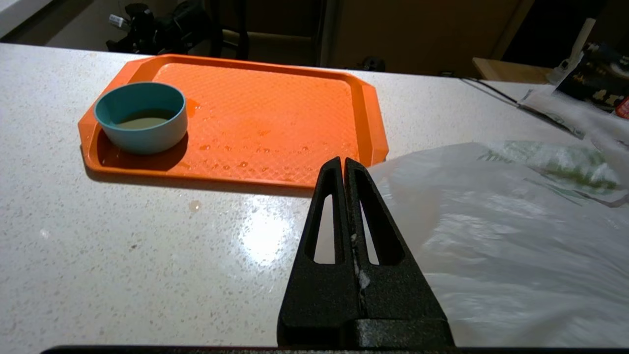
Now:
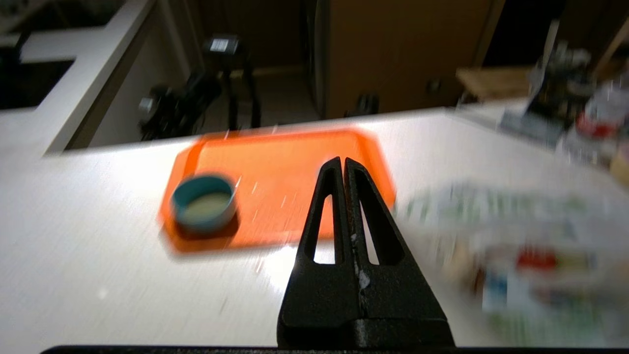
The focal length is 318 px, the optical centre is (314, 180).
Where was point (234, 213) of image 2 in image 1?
[182, 136]
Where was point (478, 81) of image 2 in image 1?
[495, 71]
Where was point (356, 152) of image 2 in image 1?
[350, 98]
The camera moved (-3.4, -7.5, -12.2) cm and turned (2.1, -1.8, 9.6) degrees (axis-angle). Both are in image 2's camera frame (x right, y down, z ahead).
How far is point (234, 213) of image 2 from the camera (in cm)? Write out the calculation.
Same point in image 1: (182, 136)
Lens distortion: small
Corrected for the turn = (182, 136) rotated by (-2.1, 1.8, -9.6) degrees = (190, 170)
Shift in x = 190 − 234 = -44 px
Pixels from centre = 190 − 314 = -124 px
Depth = (focal length × move right − pixels from centre × move ahead) ÷ shift = (318 × (-3.4) − (-124) × (-12.2)) ÷ (-44) = (-1081.2 − 1512.8) ÷ (-44) = -2594 ÷ (-44) = 59.0 cm
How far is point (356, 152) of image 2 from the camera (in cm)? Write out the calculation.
Same point in image 1: (350, 98)
Lens distortion: small
Corrected for the turn = (350, 98) rotated by (-2.1, 1.8, -9.6) degrees = (347, 104)
Shift in y = 104 − 152 = -48 px
Pixels from centre = 104 − 180 = -76 px
Depth = (focal length × move down − pixels from centre × move ahead) ÷ shift = (318 × (-7.5) − (-76) × (-12.2)) ÷ (-48) = (-2385 − 927.2) ÷ (-48) = -3312.2 ÷ (-48) = 69.0 cm
